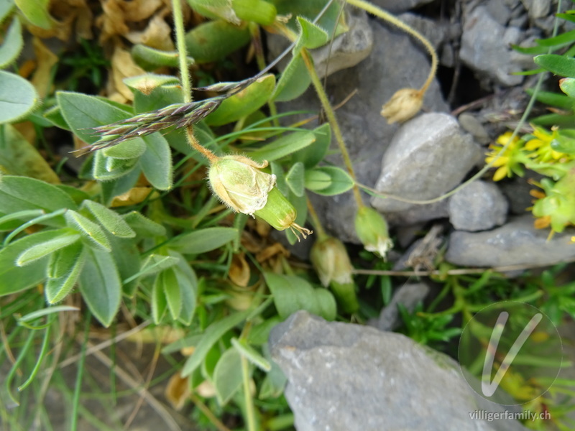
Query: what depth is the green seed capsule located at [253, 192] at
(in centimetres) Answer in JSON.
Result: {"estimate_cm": 7.9}
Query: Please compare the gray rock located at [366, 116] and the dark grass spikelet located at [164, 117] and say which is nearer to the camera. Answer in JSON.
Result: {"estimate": "dark grass spikelet"}
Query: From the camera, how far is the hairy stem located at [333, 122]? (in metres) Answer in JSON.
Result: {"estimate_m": 0.096}
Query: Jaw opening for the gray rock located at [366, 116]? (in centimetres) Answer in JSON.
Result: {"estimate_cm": 2.6}
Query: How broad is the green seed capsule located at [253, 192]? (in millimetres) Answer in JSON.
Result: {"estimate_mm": 7}
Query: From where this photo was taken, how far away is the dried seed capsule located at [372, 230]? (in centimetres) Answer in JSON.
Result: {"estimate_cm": 10.1}
